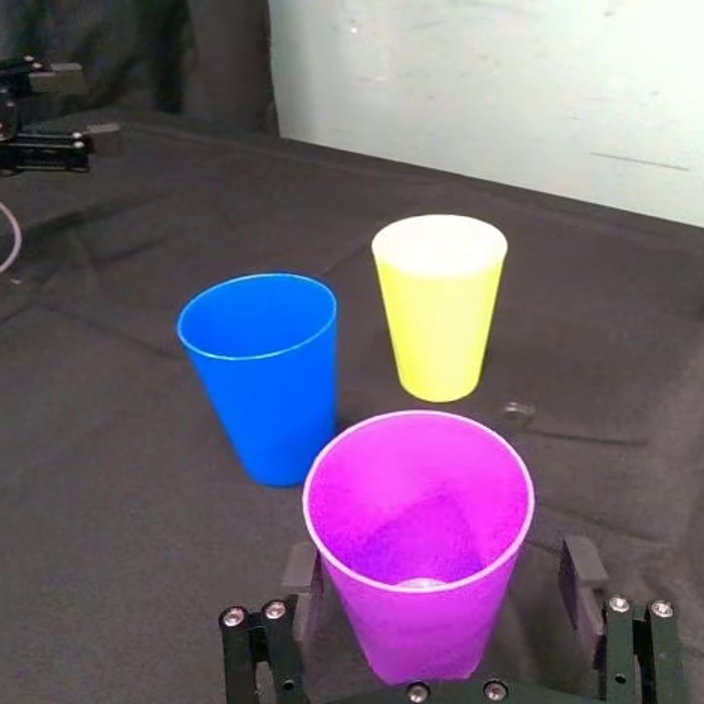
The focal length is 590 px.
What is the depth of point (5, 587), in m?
0.235
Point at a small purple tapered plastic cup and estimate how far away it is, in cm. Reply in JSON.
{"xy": [419, 518], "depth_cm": 21.3}
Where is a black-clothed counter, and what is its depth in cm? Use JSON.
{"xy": [98, 497], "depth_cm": 27.1}
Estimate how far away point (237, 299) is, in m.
0.263
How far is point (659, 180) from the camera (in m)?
0.717
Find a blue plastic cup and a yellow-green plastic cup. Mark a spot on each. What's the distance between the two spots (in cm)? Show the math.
Blue plastic cup: pixel (260, 376), depth ≈ 21.9 cm
Yellow-green plastic cup: pixel (437, 306), depth ≈ 26.8 cm
Difference in the image plane ≈ 7.5 cm
Depth difference = 26.8 − 21.9 = 4.9 cm
Distance = √(difference in the image plane² + depth difference²) = √(7.5² + 4.9²) = 9.0 cm
